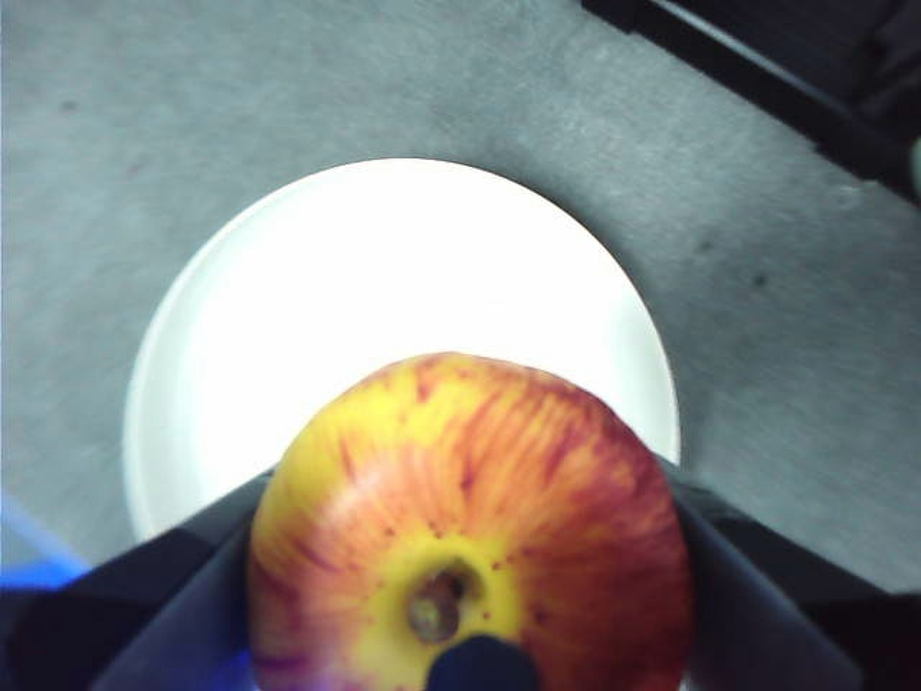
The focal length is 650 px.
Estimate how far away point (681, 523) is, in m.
0.103
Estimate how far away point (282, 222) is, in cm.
25.0
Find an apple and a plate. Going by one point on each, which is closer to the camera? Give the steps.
Apple: at (465, 497), depth: about 8.1 cm
Plate: at (369, 265), depth: about 26.1 cm
Depths: 8.1 < 26.1
Closer to the camera: apple
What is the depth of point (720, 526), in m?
0.099
